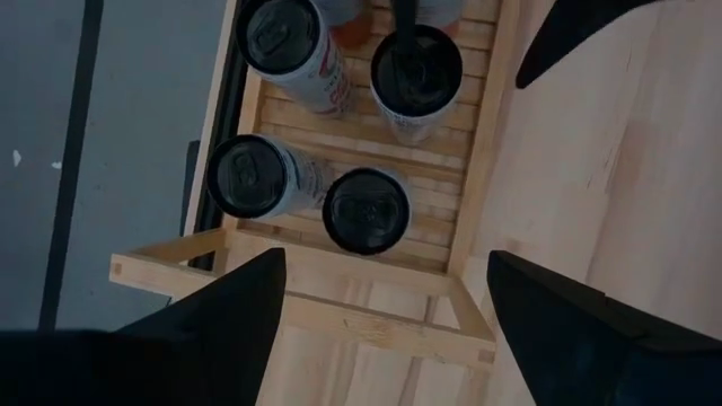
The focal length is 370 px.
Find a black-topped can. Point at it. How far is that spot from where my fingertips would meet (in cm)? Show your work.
Where the fingertips would meet: pixel (397, 270), depth ≈ 11.0 cm
Black-topped can: pixel (367, 202), depth ≈ 22.7 cm
Ahead = object depth − fingertip depth = 22.7 − 11.0 = 11.7 cm
Right of the fingertips ≈ -0.8 cm
Down from the fingertips ≈ -2.2 cm
Total distance = √(ahead² + right² + down²) = √(11.7² + (-0.8)² + (-2.2)²) = 11.9 cm
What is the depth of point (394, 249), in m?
0.381
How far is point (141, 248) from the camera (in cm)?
26.4
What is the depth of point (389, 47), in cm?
21.9
